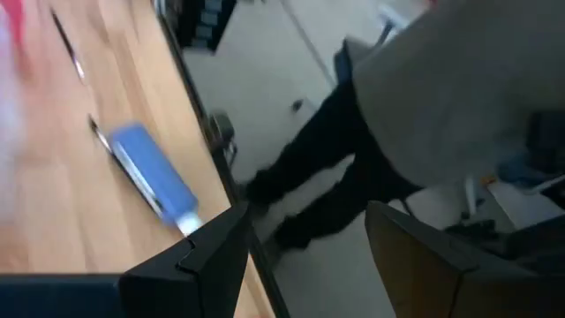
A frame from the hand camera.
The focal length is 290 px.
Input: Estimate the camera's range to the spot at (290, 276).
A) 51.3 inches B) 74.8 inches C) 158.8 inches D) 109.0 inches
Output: A
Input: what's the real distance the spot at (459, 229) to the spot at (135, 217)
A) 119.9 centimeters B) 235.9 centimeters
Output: B
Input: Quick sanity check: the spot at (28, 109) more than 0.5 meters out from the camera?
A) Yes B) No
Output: B
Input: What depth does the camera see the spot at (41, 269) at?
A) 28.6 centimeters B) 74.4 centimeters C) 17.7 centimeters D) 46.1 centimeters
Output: A
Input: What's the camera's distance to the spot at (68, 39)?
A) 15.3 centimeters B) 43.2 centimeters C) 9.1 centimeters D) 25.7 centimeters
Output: B
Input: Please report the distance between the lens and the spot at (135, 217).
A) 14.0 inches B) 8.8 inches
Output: A
